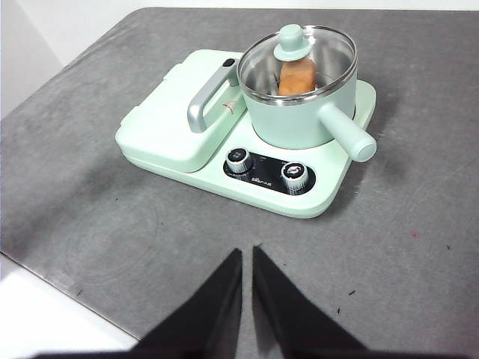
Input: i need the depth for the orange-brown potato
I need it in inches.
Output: 17.3 inches.
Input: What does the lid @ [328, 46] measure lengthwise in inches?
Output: 6.1 inches.
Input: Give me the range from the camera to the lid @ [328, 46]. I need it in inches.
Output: 18.4 inches.
